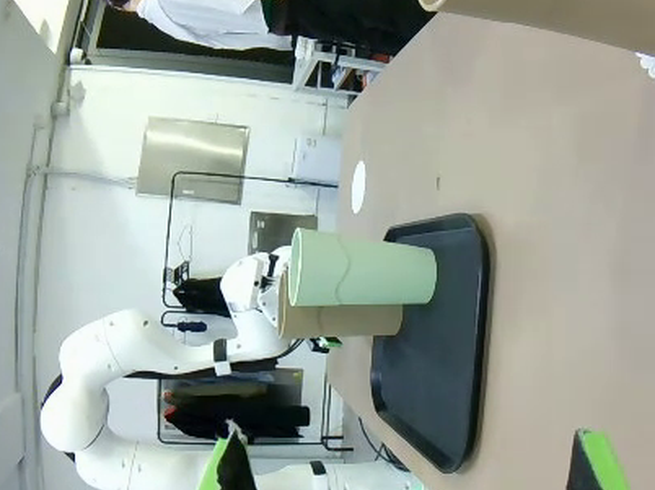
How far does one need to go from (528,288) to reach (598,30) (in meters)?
0.240

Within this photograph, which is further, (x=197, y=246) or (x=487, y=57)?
(x=197, y=246)

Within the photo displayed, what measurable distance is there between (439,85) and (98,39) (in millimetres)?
4483

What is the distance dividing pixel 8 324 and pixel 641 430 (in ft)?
13.105

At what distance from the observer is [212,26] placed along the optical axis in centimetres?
249.7

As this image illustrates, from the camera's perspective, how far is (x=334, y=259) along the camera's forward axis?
2.047ft

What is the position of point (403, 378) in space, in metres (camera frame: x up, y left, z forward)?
(-0.168, -0.094, 0.726)

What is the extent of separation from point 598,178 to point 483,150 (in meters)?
0.199

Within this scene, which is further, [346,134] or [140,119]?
[140,119]

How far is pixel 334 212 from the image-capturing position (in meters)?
4.572

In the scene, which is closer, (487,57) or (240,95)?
(487,57)

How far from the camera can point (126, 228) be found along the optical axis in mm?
4251

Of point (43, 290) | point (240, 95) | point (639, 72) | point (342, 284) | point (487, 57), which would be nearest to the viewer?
point (639, 72)

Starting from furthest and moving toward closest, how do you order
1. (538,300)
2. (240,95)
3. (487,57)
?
1. (240,95)
2. (487,57)
3. (538,300)

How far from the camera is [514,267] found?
0.487 meters

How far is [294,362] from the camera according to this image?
4396mm

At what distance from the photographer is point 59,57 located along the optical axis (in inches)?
161.77

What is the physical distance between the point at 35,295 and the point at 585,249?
4346 mm

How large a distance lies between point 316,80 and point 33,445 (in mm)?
3323

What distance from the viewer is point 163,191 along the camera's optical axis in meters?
4.333

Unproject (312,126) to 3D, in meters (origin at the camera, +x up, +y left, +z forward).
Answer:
(0.935, 0.133, 4.605)

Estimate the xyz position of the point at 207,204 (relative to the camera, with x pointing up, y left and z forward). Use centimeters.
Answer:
(30.9, 90.4, 439.7)

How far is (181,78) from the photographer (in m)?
4.452
